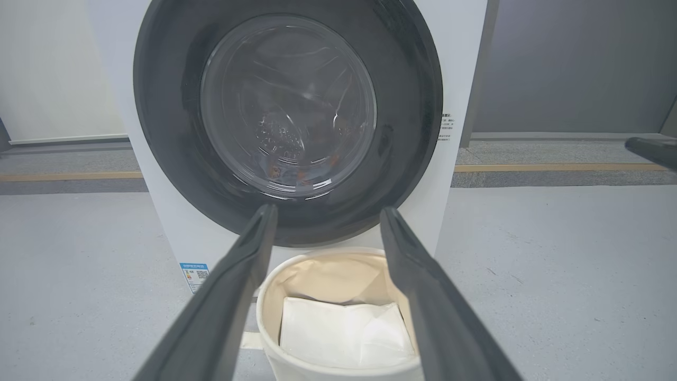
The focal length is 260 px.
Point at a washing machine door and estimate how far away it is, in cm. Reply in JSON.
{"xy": [158, 132], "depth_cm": 41.9}
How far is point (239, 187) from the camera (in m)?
0.488
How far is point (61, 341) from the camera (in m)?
0.602
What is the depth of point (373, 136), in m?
0.444
